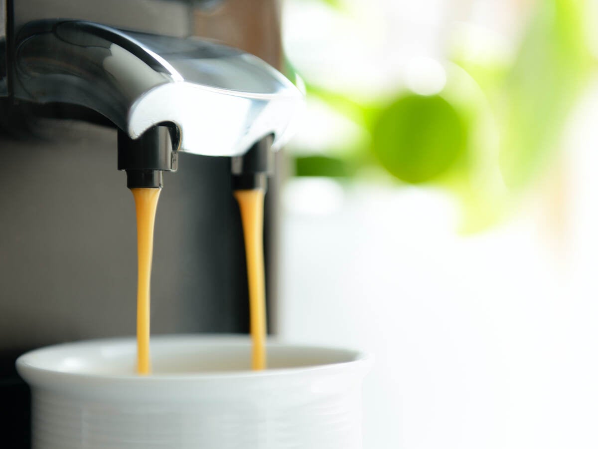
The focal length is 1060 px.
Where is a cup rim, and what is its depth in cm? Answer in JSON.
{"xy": [51, 376], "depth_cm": 21.4}
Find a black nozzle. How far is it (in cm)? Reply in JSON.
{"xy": [148, 155], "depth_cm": 21.9}
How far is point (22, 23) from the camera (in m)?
0.23
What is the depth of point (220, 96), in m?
0.22
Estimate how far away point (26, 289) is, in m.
0.26
